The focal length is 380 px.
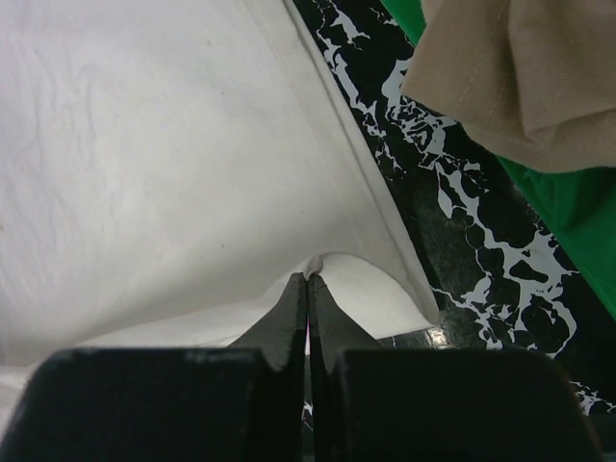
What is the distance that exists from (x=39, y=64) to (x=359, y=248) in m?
0.302

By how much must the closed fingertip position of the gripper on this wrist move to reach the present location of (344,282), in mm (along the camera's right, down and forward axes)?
(20, 8, 71)

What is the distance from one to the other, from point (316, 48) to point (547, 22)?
0.479ft

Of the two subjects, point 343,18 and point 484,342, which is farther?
point 484,342

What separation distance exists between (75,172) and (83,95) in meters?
0.071

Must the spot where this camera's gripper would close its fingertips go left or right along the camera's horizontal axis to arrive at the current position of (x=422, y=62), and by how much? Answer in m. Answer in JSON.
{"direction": "right", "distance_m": 0.028}

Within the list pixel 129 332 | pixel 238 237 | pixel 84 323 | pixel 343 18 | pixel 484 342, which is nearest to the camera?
pixel 343 18

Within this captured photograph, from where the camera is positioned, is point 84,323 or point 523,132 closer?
point 523,132

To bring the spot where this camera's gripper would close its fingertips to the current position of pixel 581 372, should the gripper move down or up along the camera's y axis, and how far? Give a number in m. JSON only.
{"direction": "down", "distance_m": 0.054}

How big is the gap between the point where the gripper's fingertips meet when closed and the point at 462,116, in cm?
8.4

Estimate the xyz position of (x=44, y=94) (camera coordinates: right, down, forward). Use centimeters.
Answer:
(-22.6, -11.9, 31.5)

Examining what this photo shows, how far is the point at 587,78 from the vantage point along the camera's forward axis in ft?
0.253

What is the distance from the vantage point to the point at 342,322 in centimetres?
9.6

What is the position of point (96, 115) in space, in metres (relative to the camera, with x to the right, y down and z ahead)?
(-0.170, -0.094, 0.296)

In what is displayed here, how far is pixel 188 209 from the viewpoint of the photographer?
0.284 meters

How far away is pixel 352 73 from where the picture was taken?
0.200 meters

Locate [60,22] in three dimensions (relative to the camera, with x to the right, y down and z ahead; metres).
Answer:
(-0.190, -0.160, 0.281)

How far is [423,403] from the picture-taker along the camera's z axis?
0.031 m

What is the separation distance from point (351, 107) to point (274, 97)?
0.049m

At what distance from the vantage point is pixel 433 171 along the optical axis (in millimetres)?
198

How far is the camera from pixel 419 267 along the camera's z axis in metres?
0.218

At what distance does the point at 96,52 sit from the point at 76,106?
0.172ft

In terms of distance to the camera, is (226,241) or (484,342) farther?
(226,241)

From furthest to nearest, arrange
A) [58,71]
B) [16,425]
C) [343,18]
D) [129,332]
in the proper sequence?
1. [129,332]
2. [58,71]
3. [343,18]
4. [16,425]

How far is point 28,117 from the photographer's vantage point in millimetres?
334

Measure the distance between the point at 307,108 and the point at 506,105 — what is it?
0.145 metres

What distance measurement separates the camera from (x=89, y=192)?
1.081 feet
